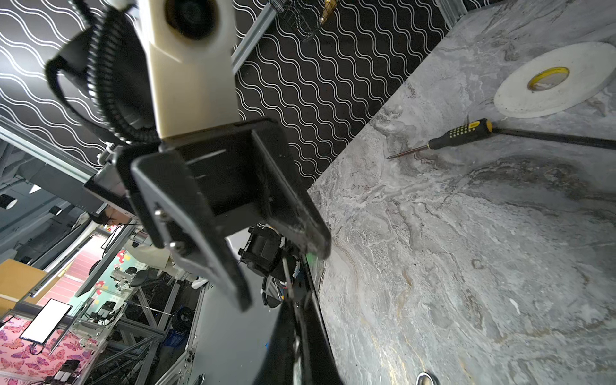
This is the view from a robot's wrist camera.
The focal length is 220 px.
Quick check: how far is the black-and-yellow screwdriver at (459, 133) from the white tape roll at (549, 83)? Tell me briefly.
Approximately 0.120 metres.
How far do you reckon the spot at pixel (386, 52) is from the spot at pixel (262, 184)? Tell me briefly.
Close to 0.698 metres.
Camera-to-white tape roll at (549, 83) range? Answer in a sentence.
The depth is 0.315 metres.
Is it the spot at pixel (336, 94) or the black-and-yellow screwdriver at (459, 133) that's closer to the camera? Tell me briefly.
The black-and-yellow screwdriver at (459, 133), I think.
Find the depth of the spot at pixel (479, 318). Tell me briefly.
Roughly 0.244 metres.
Please tell me whether the spot at pixel (363, 213) or the spot at pixel (262, 184) is farther from the camera. Tell me briefly.
Probably the spot at pixel (363, 213).
For this photo, is the spot at pixel (386, 52) or the spot at pixel (152, 38) closer to the camera? Answer in a sentence.
It's the spot at pixel (152, 38).
